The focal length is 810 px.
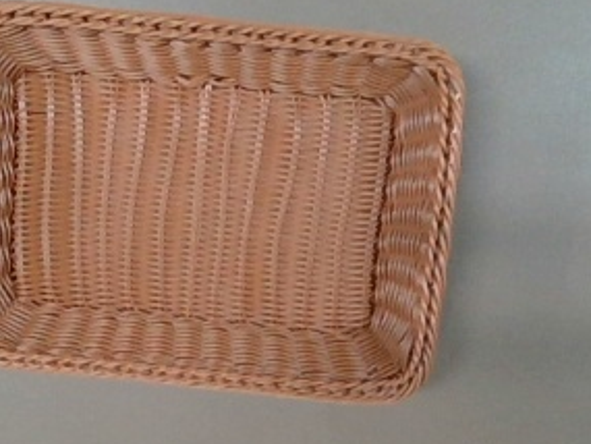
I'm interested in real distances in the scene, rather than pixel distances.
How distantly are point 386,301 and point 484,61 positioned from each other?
18.7 cm

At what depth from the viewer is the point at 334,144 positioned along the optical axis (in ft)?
1.952

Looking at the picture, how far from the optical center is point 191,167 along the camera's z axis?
591 millimetres

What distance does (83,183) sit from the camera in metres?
0.589

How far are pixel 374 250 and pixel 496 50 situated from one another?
0.168m

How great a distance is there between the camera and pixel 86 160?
0.587 m

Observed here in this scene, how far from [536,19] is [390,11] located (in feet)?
0.342

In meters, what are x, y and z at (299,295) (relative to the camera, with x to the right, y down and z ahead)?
(0.002, 0.056, 0.603)

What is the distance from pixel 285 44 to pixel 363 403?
0.248 meters

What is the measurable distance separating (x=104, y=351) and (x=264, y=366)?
0.113m

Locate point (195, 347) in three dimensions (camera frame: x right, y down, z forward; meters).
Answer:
(-0.072, 0.091, 0.573)

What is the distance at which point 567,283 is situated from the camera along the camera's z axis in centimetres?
61.7

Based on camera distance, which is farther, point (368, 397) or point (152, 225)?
point (152, 225)

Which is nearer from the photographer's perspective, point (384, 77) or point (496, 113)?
point (384, 77)

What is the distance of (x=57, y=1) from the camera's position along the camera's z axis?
0.581 metres

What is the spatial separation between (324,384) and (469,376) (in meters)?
0.131

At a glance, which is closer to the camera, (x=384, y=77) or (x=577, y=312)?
(x=384, y=77)

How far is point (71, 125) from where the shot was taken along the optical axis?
58.4 centimetres

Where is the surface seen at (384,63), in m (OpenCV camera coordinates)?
(0.058, -0.104, 0.543)

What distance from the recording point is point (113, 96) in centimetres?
58.4

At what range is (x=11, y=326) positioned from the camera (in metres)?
0.566
